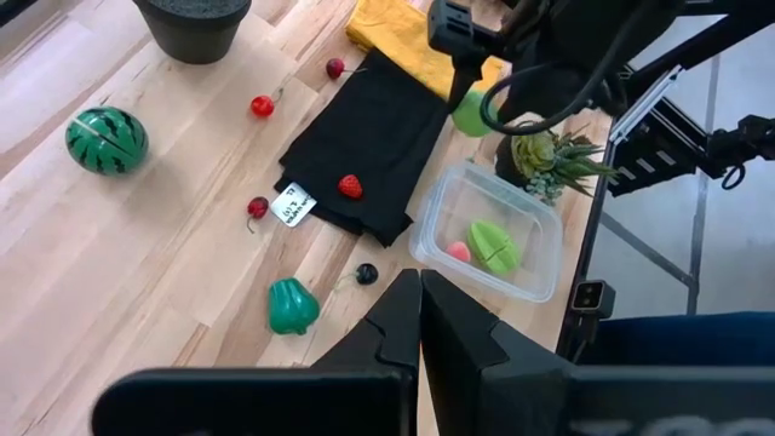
Question: Assuming grippers parked at each side edge of the image and the closer one picks things up, will the left gripper pick up the striped green ball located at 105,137?
Answer: Yes.

Question: Would pulling the striped green ball toward the red berry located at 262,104 mean dragging it to the left in the image?
Answer: No.

Question: Does the red berry appear somewhere other than left of the photo's centre?
Answer: No.

Question: Scanning this photo from bottom to top, which of the striped green ball or the green pepper located at 294,307 do you reach last?
Answer: The striped green ball.

Question: Quick one, camera's view: which side of the green pepper located at 294,307 is closer to the gripper, left or right?
Answer: Right.

Question: Picture a shutter sliding up over the image from the bottom. Which gets covered first: the white tag located at 294,204 or the red berry?
Answer: The white tag.

